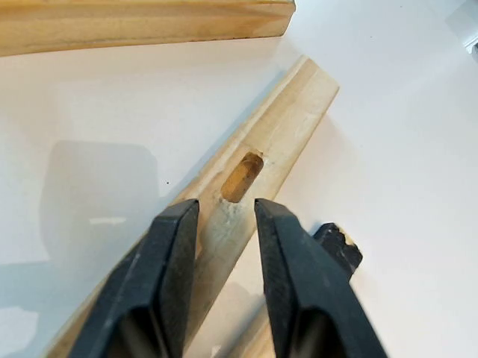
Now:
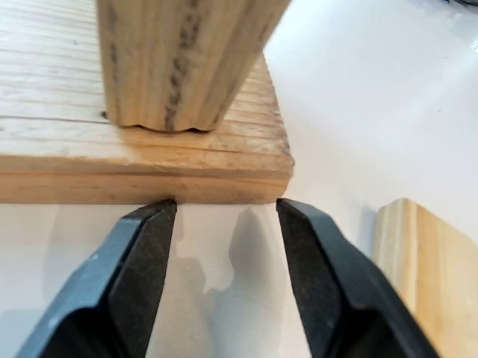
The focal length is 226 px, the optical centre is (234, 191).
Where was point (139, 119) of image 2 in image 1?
out of view
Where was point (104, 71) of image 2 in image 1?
out of view
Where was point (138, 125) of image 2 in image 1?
out of view
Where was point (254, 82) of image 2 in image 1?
out of view
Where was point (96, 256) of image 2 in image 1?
on the gripper
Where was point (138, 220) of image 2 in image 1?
on the gripper
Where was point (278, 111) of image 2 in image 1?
out of view
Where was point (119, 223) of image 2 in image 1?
on the gripper
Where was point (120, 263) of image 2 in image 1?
on the gripper
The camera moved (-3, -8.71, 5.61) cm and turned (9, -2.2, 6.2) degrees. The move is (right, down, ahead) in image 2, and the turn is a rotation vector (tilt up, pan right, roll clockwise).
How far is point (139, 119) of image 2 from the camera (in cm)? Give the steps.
In image 1: out of view, so can't triangulate
Depth ≈ 8.2 cm
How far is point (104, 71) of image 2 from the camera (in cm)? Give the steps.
In image 1: out of view, so can't triangulate
Depth ≈ 6.8 cm
